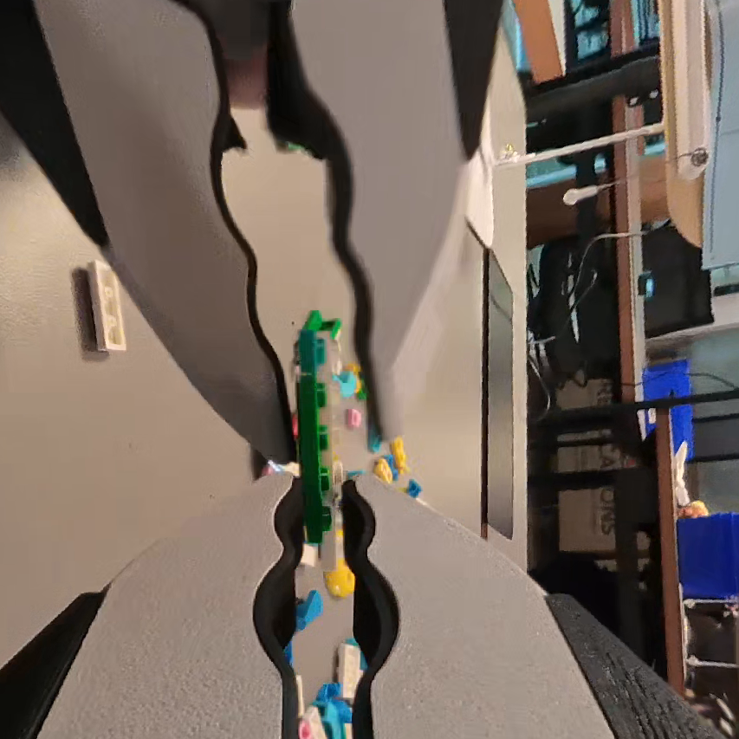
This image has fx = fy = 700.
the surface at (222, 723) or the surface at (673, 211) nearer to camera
the surface at (222, 723)

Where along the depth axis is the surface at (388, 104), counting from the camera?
5.4 inches

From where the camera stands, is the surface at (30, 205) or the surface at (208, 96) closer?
the surface at (208, 96)

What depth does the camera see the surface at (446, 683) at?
2.9 inches

